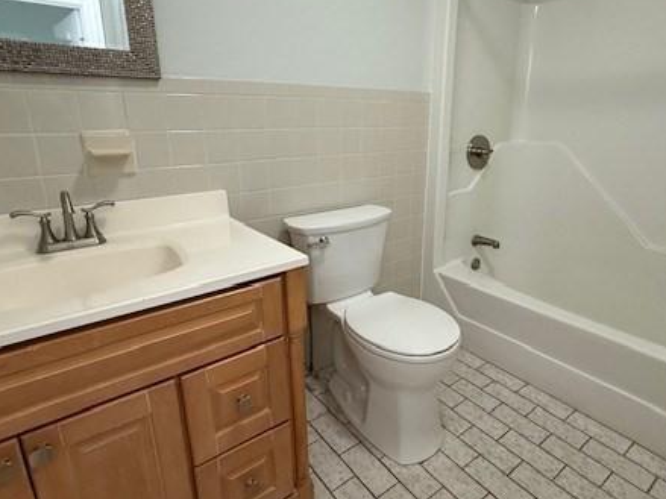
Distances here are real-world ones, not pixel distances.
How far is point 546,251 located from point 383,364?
1.25 m

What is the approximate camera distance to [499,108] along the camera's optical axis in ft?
6.53

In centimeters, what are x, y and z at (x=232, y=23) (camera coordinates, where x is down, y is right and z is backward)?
(-69, -30, -115)

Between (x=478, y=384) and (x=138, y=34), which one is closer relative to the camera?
(x=138, y=34)

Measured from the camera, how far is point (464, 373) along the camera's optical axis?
1741mm

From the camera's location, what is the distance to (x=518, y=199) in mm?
2000

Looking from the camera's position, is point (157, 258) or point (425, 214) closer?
point (157, 258)

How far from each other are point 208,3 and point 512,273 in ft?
6.14

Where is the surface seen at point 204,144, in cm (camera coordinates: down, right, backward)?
(-33, -39, -119)

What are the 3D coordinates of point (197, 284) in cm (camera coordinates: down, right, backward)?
(6, -26, -78)

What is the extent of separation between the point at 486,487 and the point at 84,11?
1743 millimetres

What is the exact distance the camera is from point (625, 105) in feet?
5.54

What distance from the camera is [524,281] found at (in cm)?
206

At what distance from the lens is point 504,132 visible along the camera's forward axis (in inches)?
81.2

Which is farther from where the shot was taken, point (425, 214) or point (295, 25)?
point (425, 214)

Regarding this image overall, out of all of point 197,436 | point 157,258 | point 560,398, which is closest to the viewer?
point 197,436

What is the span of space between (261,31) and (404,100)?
669 millimetres

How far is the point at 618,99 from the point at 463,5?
0.85m

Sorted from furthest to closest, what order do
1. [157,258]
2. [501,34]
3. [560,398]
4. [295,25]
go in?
1. [501,34]
2. [560,398]
3. [295,25]
4. [157,258]

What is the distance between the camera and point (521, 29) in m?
1.93

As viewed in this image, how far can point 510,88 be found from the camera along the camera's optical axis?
2009mm

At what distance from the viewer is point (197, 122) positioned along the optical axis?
3.81 feet

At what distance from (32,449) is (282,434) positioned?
526 mm
